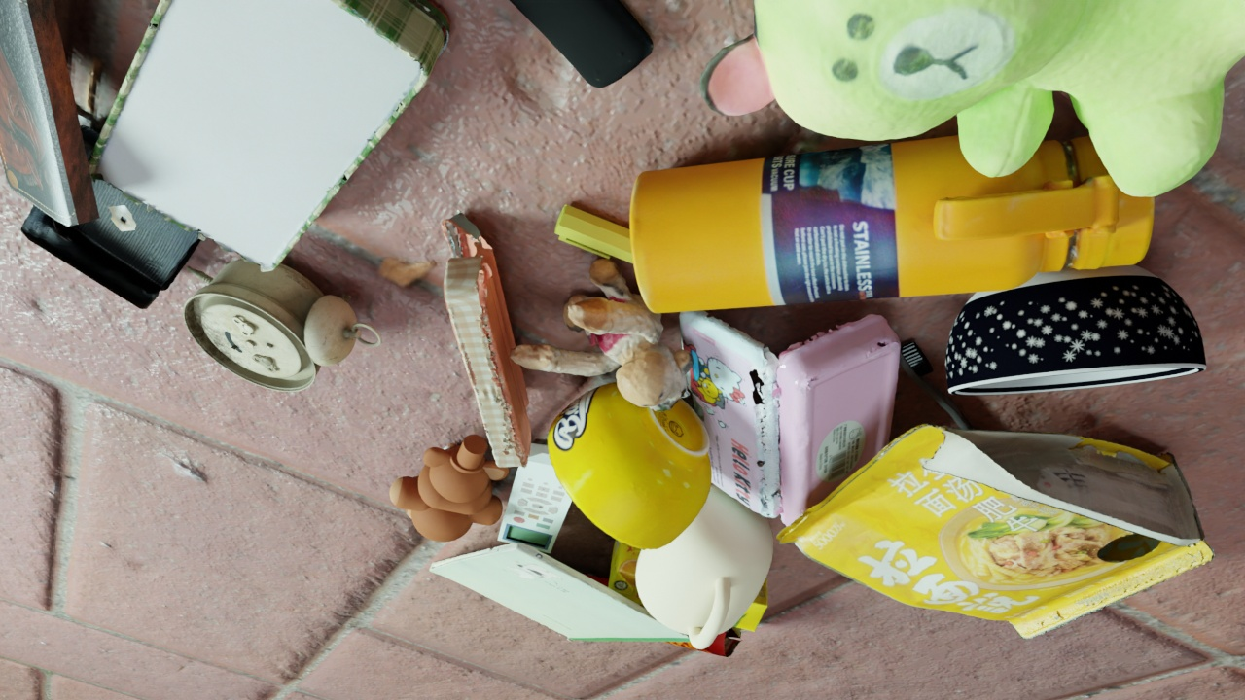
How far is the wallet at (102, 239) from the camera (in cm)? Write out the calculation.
Endpoints: (33, 207), (166, 289)
Actual span ≈ 9.8 cm
Span in pixels = sqrt((166 - 33)^2 + (289 - 207)^2) = 156 px
Focal length ≈ 890 px
Depth = focal length * actual span / span in pixels = 890 * 9.8 / 156 = 55.9 cm
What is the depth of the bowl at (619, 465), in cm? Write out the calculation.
Endpoints: (615, 385), (615, 539)
Actual span ≈ 10.4 cm
Span in pixels = 539 - 385 = 154 px
Depth = focal length * actual span / span in pixels = 890 * 10.4 / 154 = 60.1 cm
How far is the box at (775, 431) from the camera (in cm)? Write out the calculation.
Endpoints: (692, 404), (893, 404)
Actual span ≈ 13.4 cm
Span in pixels = 893 - 692 = 201 px
Depth = focal length * actual span / span in pixels = 890 * 13.4 / 201 = 59.3 cm
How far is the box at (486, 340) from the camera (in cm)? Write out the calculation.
Endpoints: (453, 216), (517, 467)
Actual span ≈ 16.5 cm
Span in pixels = sqrt((517 - 453)^2 + (467 - 216)^2) = 259 px
Depth = focal length * actual span / span in pixels = 890 * 16.5 / 259 = 56.7 cm
